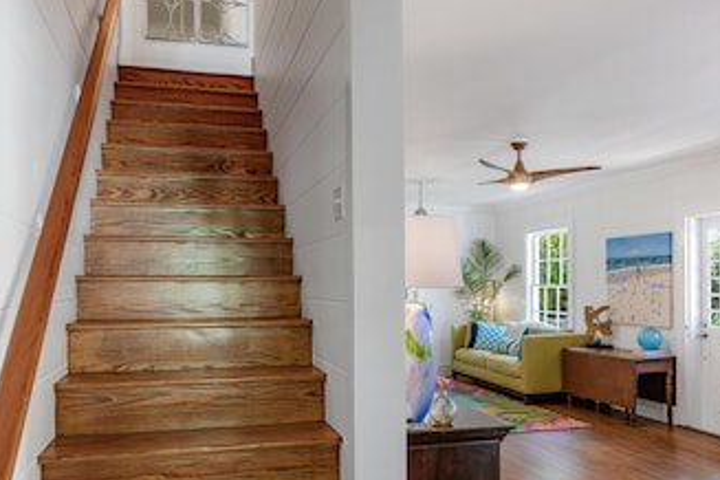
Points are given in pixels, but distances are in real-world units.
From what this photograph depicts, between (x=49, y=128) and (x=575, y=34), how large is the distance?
244 centimetres

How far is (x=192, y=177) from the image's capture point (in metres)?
3.13

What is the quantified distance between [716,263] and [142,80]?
5149mm

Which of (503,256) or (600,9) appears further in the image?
(503,256)

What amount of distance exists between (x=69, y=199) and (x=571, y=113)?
3.69 m

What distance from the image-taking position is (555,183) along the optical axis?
24.4ft

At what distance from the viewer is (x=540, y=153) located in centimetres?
571

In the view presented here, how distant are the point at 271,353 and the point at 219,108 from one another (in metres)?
1.96

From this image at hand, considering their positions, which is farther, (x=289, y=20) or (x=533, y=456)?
(x=533, y=456)

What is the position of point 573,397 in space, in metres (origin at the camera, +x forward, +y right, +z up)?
(6.77, 2.38, -1.78)

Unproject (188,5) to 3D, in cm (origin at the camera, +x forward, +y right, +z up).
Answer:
(518, -142, 191)

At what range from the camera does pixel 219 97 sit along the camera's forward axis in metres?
4.08

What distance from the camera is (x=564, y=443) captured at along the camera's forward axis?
5151 millimetres

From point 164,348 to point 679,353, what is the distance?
17.6 ft

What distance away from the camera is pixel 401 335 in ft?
6.13

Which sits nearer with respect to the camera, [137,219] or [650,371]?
[137,219]

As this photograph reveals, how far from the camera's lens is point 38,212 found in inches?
72.2

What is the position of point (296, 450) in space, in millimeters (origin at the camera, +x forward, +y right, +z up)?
(1985, -214, -704)

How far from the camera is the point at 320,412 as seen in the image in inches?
87.3

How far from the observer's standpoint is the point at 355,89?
1.88 metres

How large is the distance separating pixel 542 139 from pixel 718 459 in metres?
2.91

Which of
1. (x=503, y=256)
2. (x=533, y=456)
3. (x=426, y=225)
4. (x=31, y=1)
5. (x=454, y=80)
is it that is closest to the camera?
(x=31, y=1)

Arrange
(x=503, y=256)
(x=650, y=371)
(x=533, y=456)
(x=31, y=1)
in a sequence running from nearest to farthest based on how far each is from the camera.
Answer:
1. (x=31, y=1)
2. (x=533, y=456)
3. (x=650, y=371)
4. (x=503, y=256)
